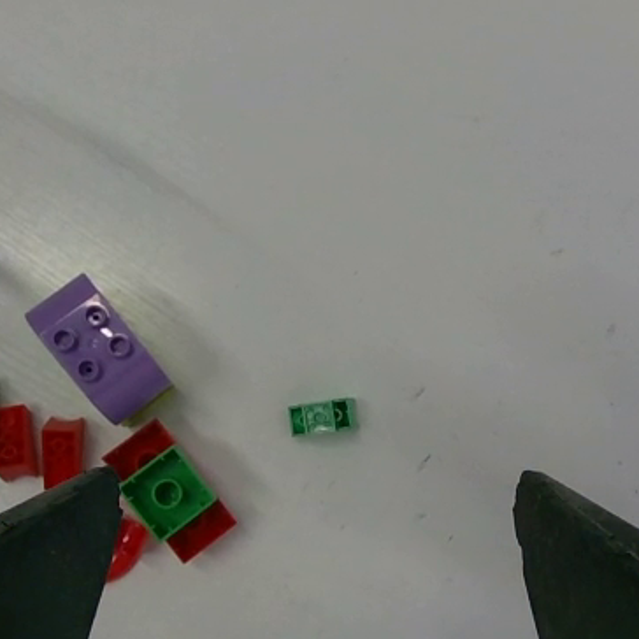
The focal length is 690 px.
If this picture were rotated 90 degrees clockwise, which of the small green brick at (x=167, y=492) or the purple brick at (x=76, y=323) would be further left? Return JSON.
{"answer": "the small green brick"}
Would cropping away the left half of this picture keep the purple brick at (x=76, y=323) in view? Return JSON.
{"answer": "no"}
